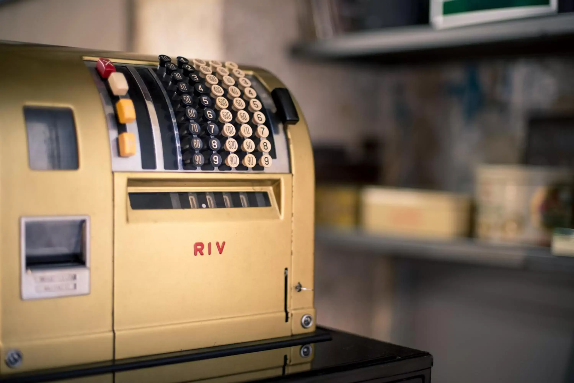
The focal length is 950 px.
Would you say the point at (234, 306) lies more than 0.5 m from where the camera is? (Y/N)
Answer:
Y
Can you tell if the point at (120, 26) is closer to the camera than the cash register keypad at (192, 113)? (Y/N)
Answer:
N
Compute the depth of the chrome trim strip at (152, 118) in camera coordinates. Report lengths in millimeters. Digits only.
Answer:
1046
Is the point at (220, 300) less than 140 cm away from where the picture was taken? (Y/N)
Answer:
Y
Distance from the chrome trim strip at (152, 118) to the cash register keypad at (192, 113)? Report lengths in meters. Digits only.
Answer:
0.047
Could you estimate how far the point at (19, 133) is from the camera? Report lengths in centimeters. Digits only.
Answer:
96.0
